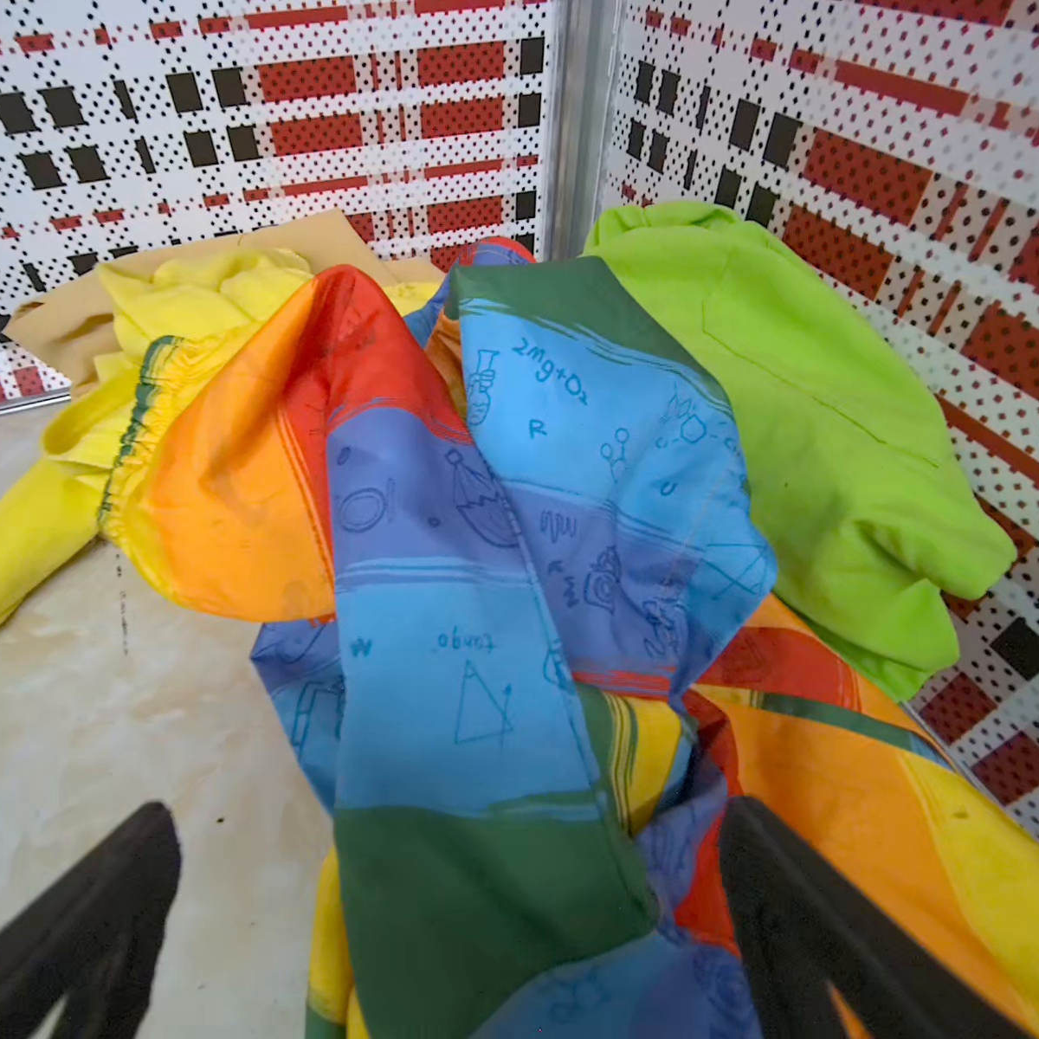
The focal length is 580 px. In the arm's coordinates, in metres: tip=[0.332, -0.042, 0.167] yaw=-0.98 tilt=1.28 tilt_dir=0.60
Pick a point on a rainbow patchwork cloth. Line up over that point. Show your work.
Rainbow patchwork cloth: at (513, 630)
Spot straight below the gripper: (458, 942)
Gap right in the image ~ 0.016 m
Gap up in the image ~ 0.056 m
Image right, in the arm's axes = (cos(yaw), sin(yaw)) = (cos(-0.98), sin(-0.98)) = (0.557, -0.830)
Image up, in the arm's axes = (-sin(yaw), cos(yaw)) = (0.830, 0.557)
Move = gap right * image right + gap up * image up = 0.016 * (0.557, -0.830) + 0.056 * (0.830, 0.557) = (0.055, 0.018) m
Goal = tip + move = (0.332, -0.042) + (0.055, 0.018) = (0.387, -0.024) m
Distance to move = sqrt(0.055**2 + 0.018**2) = 0.058 m
Lined up to begin with (within 0.02 m)? 0.058 >= 0.02, so no
